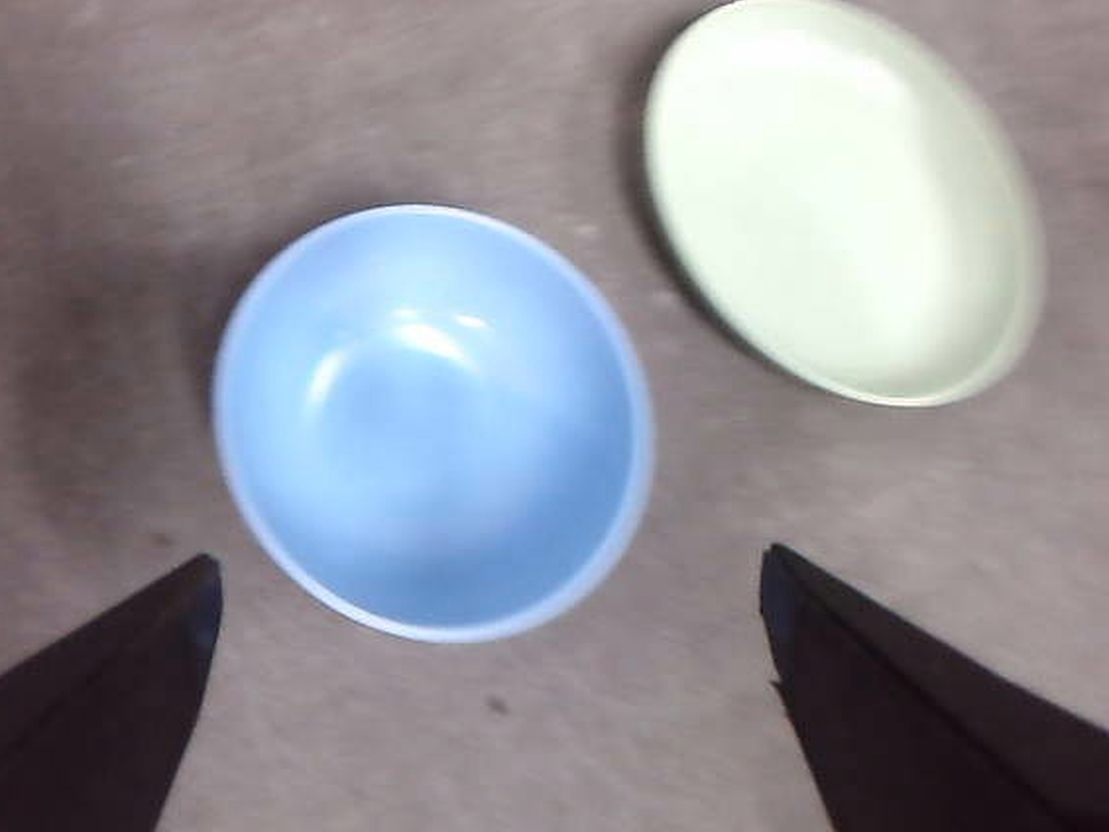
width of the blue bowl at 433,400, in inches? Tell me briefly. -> 5.4 inches wide.
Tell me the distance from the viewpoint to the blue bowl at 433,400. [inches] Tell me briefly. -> Somewhere near 12.7 inches.
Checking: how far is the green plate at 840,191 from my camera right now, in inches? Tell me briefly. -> Somewhere near 16.7 inches.
